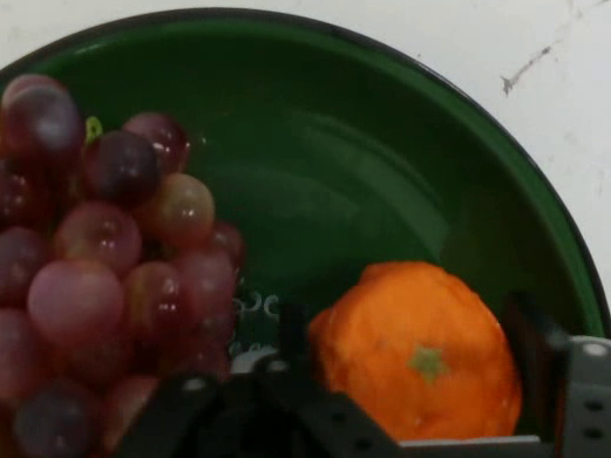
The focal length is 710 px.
### Need depth of the dark green plate located at 386,142 from the camera. [millimeters]
If something is missing from the image, reply n/a.
223

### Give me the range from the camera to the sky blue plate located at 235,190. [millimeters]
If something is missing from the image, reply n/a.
n/a

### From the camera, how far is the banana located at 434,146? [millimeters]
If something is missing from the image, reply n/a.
n/a

### Depth estimate for point 502,185, please. [millimeters]
210

### Where in the image do you see an orange, and how far from the camera (in millimeters)? If something is missing from the image, reply n/a.
416,354, 176 millimetres

### depth of point 289,240
[millimeters]
228

